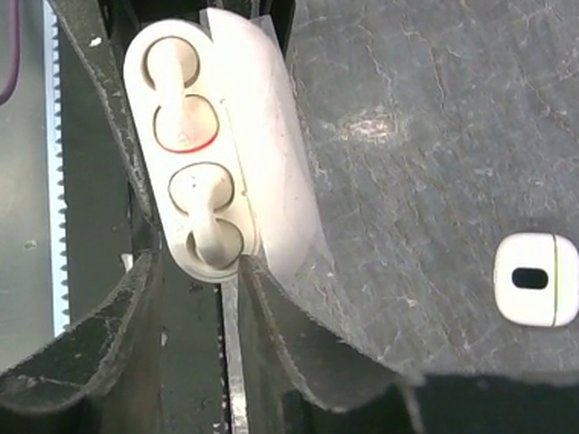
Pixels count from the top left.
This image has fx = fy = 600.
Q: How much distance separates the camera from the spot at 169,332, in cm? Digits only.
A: 41.4
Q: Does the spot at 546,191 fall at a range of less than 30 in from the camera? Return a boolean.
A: true
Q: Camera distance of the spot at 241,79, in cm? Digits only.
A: 12.8
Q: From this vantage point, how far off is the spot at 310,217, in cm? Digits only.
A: 13.5
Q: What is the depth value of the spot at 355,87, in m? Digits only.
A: 0.412
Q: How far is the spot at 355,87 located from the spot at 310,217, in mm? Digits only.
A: 293
